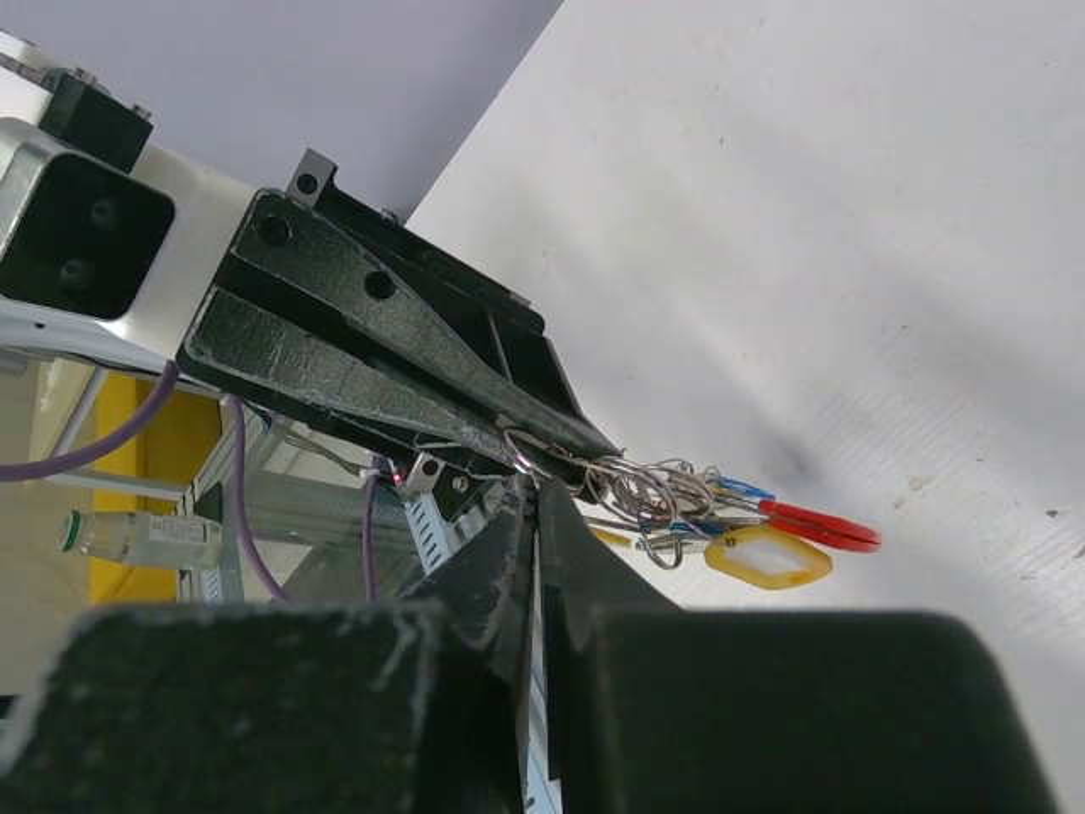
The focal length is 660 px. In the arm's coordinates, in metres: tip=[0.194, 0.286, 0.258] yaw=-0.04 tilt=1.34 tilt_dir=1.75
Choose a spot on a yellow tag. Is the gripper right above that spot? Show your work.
Yellow tag: at (767, 558)
Going straight down, the gripper lands at: (879, 583)
Gap right in the picture ≈ 0.023 m (measured parallel to the ground, though from here the point appears left of the landing spot)
Gap up in the picture ≈ -0.010 m (measured parallel to the ground, though from here the point appears above the landing spot)
Picture right, in the arm's axes = (cos(yaw), sin(yaw)) = (cos(-0.04), sin(-0.04)) = (0.999, -0.040)
Picture up, in the arm's axes = (-sin(yaw), cos(yaw)) = (0.040, 0.999)
Move = gap right × picture right + gap up × picture up = 0.023 × (0.999, -0.040) + (-0.010) × (0.040, 0.999) = (0.023, -0.011) m
New position = tip + move = (0.194, 0.286) + (0.023, -0.011) = (0.217, 0.275) m
Distance to move = √(0.023² + (-0.011)²) = 0.025 m
Lined up (within 0.02 m)? 0.025 ≥ 0.02, so no
